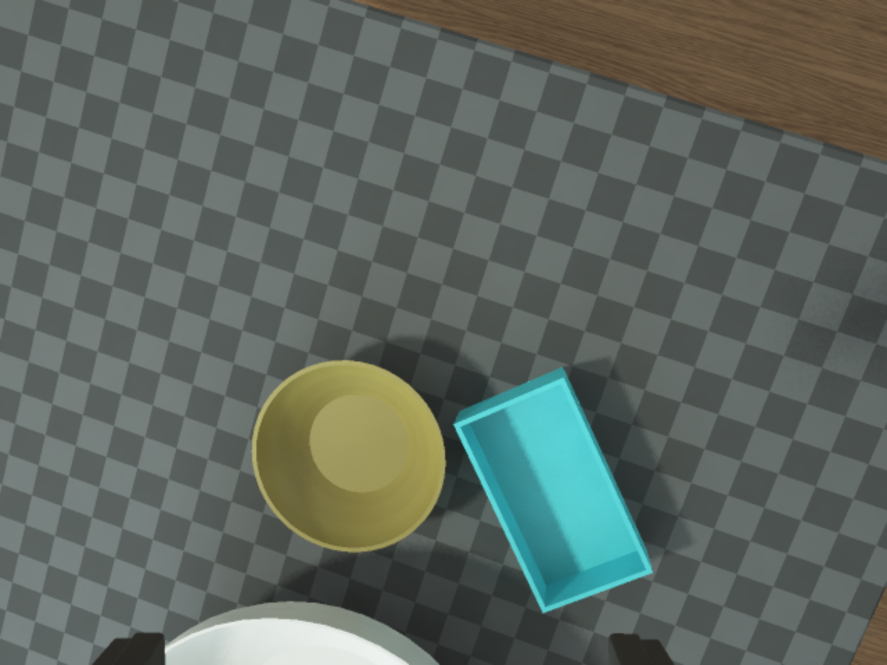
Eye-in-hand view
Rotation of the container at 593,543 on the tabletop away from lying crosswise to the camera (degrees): 65°
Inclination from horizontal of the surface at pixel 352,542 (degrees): 58°
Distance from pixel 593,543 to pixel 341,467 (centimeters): 12 cm
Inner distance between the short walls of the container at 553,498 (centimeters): 9 cm
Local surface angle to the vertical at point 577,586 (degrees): 0°
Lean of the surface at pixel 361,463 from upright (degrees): 90°
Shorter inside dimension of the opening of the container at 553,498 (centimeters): 5 cm
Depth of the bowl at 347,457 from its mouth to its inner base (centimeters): 2 cm
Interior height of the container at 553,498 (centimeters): 2 cm
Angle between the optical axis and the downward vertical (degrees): 12°
